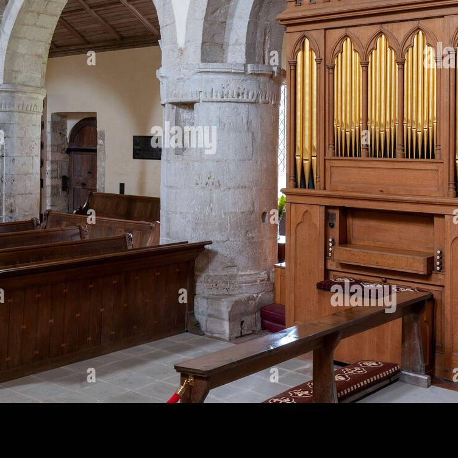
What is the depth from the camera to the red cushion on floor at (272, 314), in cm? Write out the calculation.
Edges: (260, 314), (285, 314)
Physical size across the line of sight ≈ 21.6 cm
Apparent size = 285 - 260 = 25 px
Focal length ≈ 680 px
Distance = focal length * physical size / apparent size = 680 * 21.6 / 25 = 587.5 cm
